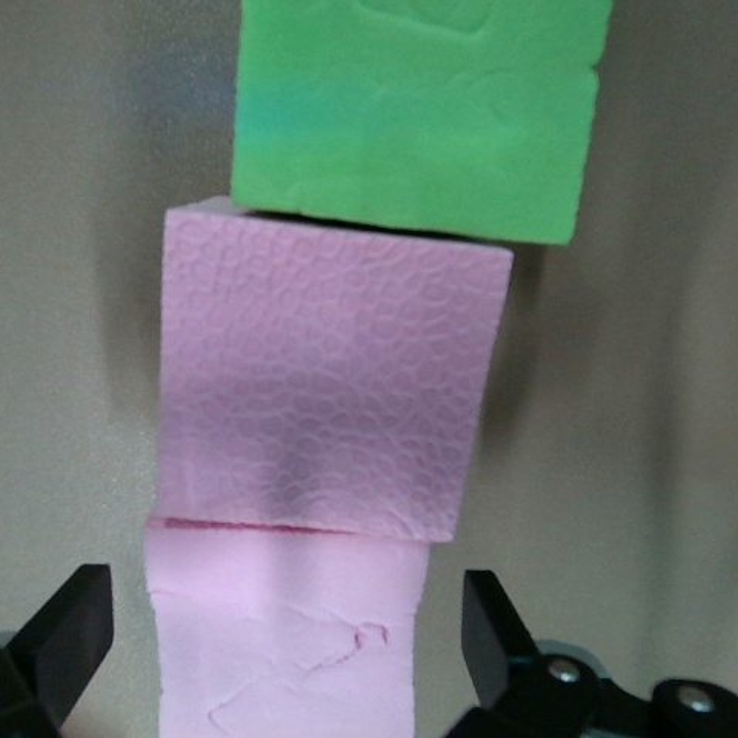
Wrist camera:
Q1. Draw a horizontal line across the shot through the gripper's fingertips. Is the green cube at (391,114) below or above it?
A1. above

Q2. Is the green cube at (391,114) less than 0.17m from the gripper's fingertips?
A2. yes

